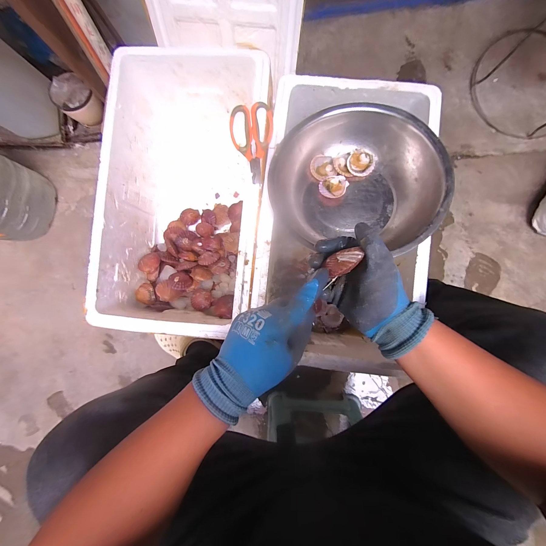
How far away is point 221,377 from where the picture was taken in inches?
9.94

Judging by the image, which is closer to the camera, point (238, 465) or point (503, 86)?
point (238, 465)

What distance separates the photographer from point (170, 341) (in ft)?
2.428

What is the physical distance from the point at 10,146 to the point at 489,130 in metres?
1.611

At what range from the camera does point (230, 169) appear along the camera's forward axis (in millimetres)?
802

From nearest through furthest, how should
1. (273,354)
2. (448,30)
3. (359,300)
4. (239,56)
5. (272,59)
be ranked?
(273,354) → (359,300) → (239,56) → (272,59) → (448,30)

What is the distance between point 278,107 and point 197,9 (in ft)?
1.137

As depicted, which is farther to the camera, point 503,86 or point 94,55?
point 503,86

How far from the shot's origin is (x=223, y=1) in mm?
582

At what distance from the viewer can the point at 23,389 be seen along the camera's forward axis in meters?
0.784

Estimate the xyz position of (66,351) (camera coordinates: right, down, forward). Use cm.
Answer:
(-72.2, 27.3, 82.3)

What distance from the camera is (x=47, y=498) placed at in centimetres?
26.1

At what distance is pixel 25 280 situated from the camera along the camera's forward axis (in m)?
0.825

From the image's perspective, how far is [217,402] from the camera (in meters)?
0.244

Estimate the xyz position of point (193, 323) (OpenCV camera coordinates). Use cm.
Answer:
(-18.2, 11.7, 54.3)

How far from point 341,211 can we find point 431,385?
43.3 cm

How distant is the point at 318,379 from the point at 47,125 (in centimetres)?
116.7

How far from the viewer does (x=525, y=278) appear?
754 millimetres

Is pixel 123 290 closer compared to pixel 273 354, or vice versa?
pixel 273 354

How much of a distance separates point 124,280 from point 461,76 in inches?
49.99

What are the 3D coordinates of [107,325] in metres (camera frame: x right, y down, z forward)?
(-0.387, 0.123, 0.551)

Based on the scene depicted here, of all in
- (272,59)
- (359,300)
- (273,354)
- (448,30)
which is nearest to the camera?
(273,354)

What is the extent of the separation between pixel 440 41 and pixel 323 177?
71.5 cm
